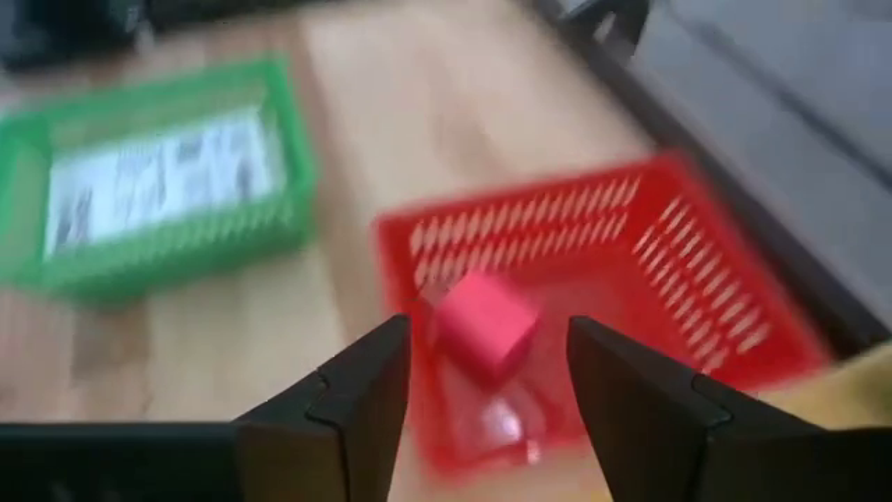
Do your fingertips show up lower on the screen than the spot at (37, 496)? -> No.
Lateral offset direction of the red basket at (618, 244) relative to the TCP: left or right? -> Right.
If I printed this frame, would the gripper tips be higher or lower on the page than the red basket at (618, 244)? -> Lower.
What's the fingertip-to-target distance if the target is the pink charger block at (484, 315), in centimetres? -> 9.2cm.
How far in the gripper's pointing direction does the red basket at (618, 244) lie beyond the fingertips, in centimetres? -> 14.0cm.
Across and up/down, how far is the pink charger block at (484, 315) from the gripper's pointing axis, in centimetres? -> Right by 0.5cm; down by 4.0cm.
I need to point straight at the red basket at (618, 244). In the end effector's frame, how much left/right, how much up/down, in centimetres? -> Right by 8.3cm; down by 2.7cm.
